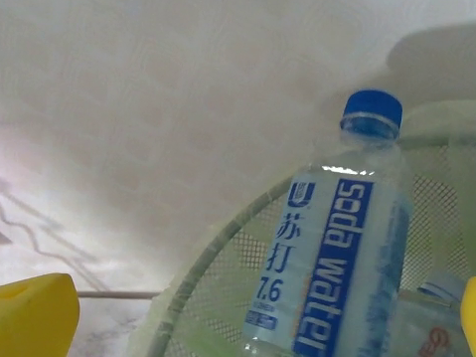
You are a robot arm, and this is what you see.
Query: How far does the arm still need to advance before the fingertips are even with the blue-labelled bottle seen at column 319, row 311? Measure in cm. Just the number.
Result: 4.2
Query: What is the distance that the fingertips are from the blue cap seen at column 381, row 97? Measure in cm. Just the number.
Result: 15.7
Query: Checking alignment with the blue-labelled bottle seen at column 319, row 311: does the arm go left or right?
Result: right
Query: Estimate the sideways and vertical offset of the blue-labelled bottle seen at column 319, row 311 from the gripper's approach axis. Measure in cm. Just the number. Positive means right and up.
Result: [1.9, -5.1]
